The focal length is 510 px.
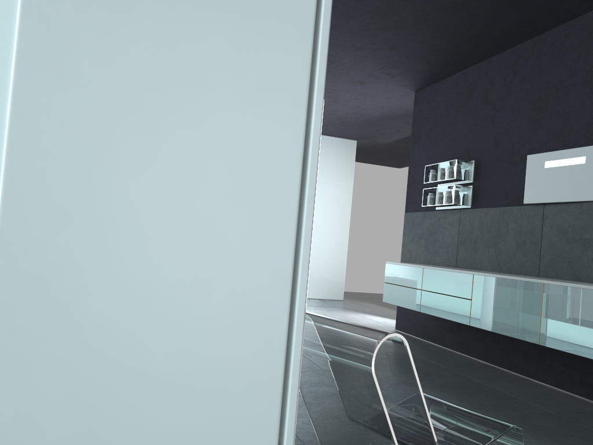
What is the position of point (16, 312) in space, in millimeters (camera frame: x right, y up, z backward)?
(-333, -93, -610)

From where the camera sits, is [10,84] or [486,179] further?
[486,179]

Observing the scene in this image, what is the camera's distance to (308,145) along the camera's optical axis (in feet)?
2.42

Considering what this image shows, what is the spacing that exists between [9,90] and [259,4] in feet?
1.11

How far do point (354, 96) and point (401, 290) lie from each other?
3683mm

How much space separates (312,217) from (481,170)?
6.26 m

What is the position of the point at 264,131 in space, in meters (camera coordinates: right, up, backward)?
(-0.04, 0.14, -0.71)

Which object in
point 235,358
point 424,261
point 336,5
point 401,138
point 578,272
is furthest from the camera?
point 401,138

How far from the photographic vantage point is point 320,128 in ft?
2.41

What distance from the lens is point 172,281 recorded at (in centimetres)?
67

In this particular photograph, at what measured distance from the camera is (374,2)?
17.6 feet

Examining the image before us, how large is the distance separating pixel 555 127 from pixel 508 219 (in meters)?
1.13

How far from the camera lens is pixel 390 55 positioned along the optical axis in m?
6.74

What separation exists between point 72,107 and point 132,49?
0.34 ft

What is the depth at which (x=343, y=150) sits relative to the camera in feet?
39.4

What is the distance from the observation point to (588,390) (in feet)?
15.7

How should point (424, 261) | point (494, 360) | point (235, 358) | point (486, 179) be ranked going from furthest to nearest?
1. point (424, 261)
2. point (486, 179)
3. point (494, 360)
4. point (235, 358)

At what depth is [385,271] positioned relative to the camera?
23.2 ft

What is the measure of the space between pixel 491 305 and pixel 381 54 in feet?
11.8

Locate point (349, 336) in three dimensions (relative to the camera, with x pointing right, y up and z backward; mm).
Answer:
(228, -442, -2213)

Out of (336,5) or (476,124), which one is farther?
(476,124)

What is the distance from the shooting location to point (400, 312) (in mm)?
8026
